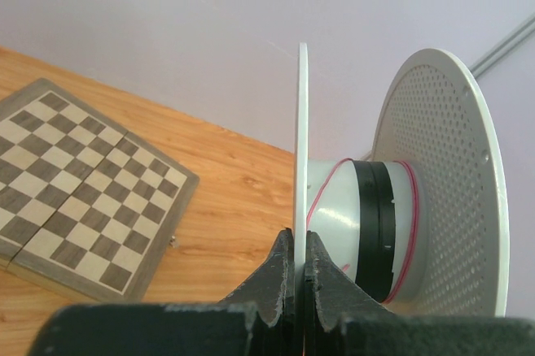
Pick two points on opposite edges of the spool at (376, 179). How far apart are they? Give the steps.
True span ≈ 6.7 cm
Opposite edges: (295, 178), (504, 182)
Apparent span = √((504 − 295)² + (182 − 178)²) = 209 px
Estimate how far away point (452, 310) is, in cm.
13.8
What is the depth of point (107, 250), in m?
0.455
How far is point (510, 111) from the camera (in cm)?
84.8
